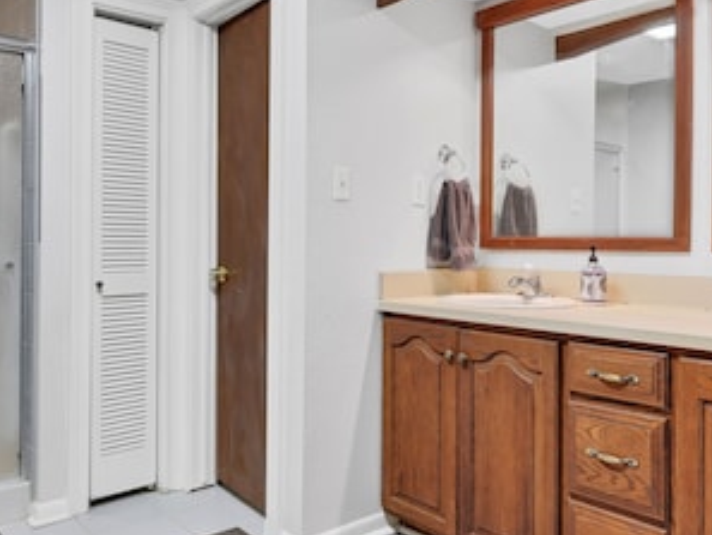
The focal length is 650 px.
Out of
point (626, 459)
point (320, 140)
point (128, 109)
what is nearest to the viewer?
point (626, 459)

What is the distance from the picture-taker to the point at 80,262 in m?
2.55

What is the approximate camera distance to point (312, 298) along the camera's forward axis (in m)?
2.22

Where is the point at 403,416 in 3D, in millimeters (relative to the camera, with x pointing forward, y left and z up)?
(2366, -162, -528)

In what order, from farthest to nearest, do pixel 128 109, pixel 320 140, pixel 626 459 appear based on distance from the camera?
1. pixel 128 109
2. pixel 320 140
3. pixel 626 459

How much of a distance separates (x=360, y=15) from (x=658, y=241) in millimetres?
1280

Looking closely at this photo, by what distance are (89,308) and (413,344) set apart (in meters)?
1.30

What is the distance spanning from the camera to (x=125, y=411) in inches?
107

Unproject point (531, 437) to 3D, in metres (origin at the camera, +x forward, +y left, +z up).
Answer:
(1.96, -0.50, -0.50)

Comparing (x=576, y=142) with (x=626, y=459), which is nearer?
(x=626, y=459)

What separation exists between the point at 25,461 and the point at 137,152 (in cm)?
132

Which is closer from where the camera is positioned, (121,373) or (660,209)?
(660,209)

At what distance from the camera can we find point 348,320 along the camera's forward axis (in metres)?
2.33

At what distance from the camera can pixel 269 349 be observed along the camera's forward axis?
7.68 feet

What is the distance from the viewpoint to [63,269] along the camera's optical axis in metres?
2.52

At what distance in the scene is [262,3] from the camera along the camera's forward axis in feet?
8.33

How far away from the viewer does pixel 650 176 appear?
227cm

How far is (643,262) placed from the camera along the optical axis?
2276mm

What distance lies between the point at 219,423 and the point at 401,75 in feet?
5.50

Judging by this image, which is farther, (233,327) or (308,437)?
(233,327)

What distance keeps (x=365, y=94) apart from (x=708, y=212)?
3.89 feet

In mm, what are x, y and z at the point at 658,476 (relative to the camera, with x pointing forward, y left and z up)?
(1680, -742, -514)

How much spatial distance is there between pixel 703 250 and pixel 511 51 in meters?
1.07
